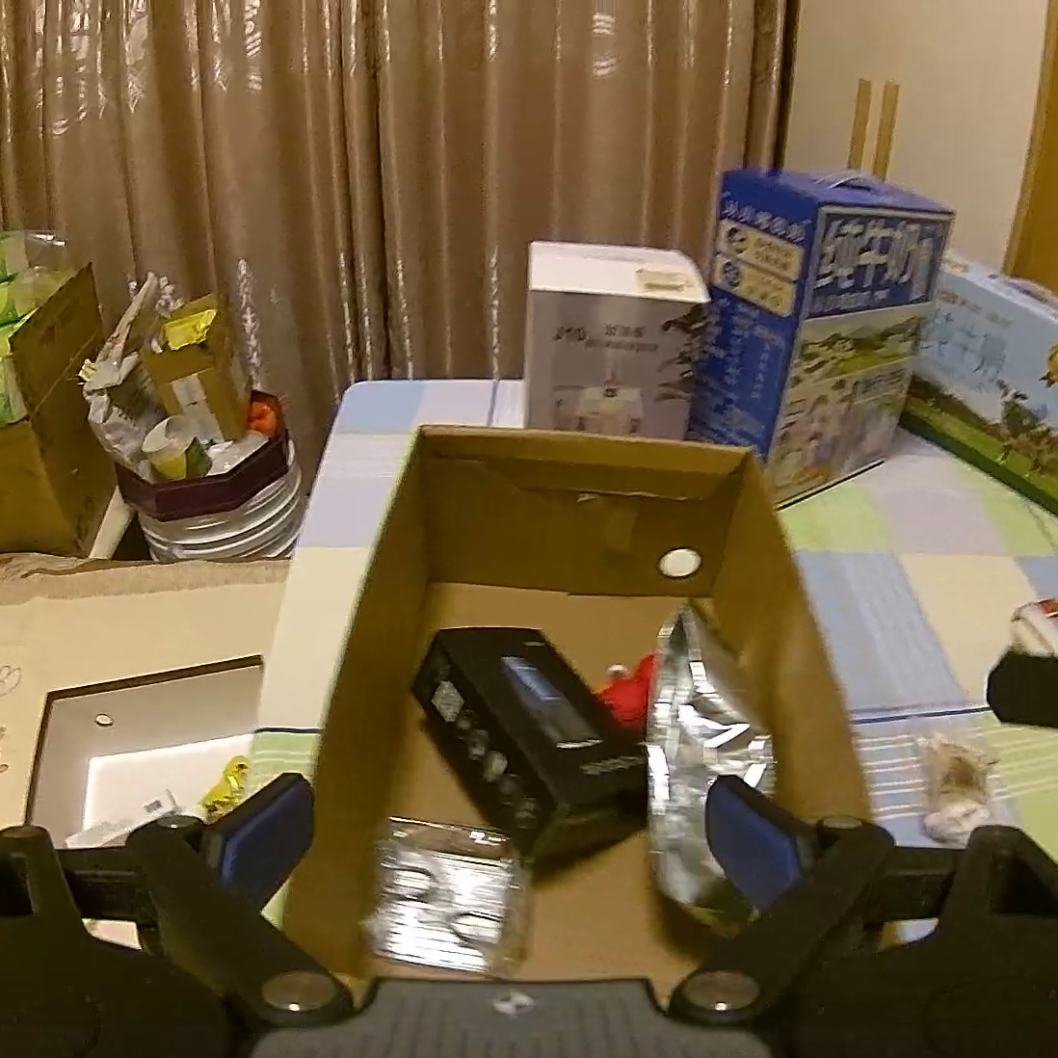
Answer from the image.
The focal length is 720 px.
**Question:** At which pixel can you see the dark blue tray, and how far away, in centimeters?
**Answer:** Can't see any dark blue tray

**Question:** Check the length of the black carton. No need to be exact.
**Answer:** 15 centimetres

**Question:** Find the white carton and give the pixel.
**Answer:** [609, 348]

**Question:** Locate an open cardboard box with one point.
**Answer:** [590, 463]

**Question:** Where in the image do you see a blue milk case, and how far from the camera (in centimeters)?
**Answer:** [831, 309], 47 centimetres

